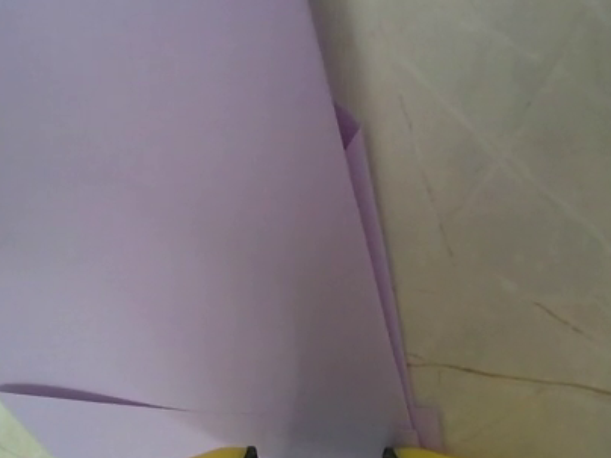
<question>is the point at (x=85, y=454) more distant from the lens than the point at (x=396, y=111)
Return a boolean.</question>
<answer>True</answer>
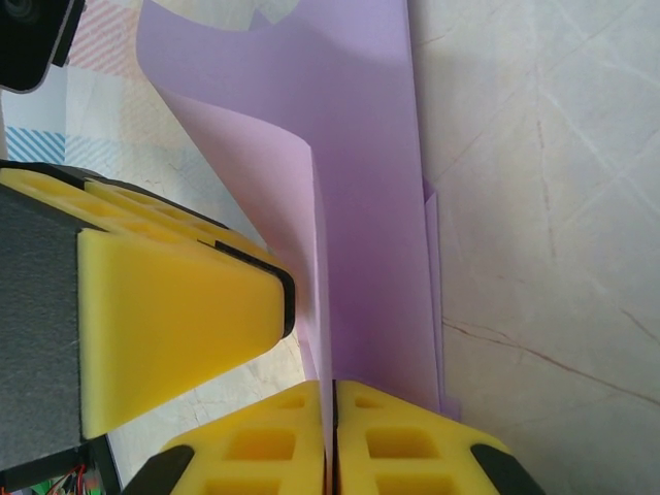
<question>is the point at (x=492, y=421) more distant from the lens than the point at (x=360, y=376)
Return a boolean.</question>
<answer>False</answer>
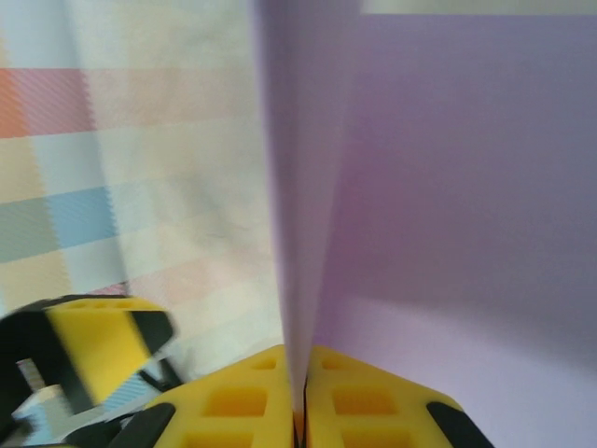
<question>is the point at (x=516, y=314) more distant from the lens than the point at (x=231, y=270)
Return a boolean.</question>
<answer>False</answer>
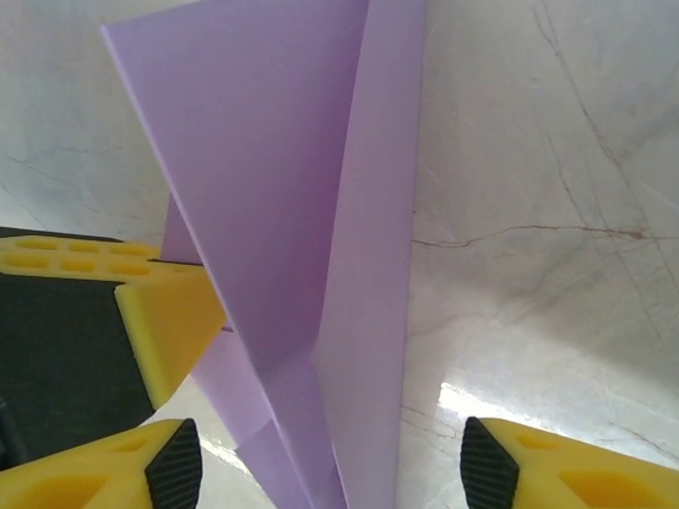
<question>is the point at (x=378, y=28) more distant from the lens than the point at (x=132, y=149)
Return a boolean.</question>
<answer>False</answer>
